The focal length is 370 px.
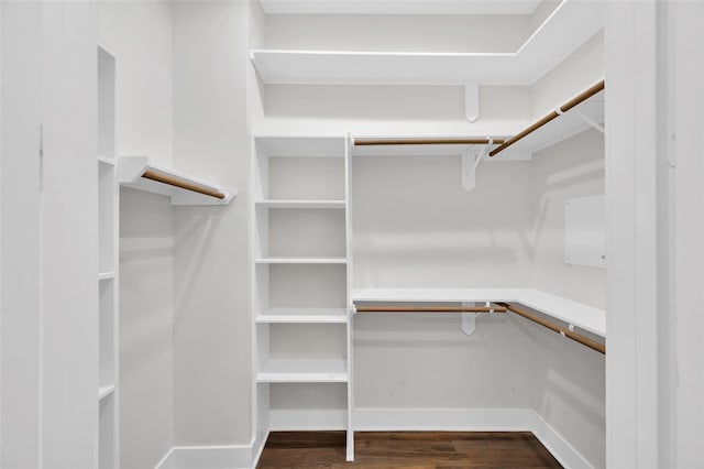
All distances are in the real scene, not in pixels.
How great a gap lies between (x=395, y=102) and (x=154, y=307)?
170 cm

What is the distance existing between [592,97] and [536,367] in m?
1.58

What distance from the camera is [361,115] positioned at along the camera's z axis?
88.3 inches

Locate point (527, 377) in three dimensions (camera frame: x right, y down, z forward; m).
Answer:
(1.06, 0.86, 2.25)

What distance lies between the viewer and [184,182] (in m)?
1.47

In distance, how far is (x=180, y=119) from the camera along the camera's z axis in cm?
187

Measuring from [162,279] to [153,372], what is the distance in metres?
0.42

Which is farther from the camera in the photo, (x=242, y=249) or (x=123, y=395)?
(x=242, y=249)

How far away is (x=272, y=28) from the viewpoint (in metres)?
2.22

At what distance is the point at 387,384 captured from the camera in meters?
2.26

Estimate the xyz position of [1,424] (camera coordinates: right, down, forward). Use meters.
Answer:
(-0.28, 0.15, 0.30)

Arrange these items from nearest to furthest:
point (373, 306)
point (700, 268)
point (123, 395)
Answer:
point (700, 268)
point (123, 395)
point (373, 306)

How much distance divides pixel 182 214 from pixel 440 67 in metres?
1.58

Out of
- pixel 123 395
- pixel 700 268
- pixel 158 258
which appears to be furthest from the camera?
pixel 158 258

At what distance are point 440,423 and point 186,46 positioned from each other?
8.20 ft

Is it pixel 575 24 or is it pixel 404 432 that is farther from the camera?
pixel 404 432

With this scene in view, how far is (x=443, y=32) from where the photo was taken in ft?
7.35

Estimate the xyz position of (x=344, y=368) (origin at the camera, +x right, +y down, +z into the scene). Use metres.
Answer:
(-0.04, 0.74, 2.06)

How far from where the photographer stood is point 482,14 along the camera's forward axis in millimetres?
2234

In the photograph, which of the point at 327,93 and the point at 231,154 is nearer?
the point at 231,154

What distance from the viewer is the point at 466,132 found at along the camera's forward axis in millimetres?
2236

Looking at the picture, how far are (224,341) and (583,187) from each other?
188 cm

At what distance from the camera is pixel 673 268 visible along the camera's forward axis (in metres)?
0.34
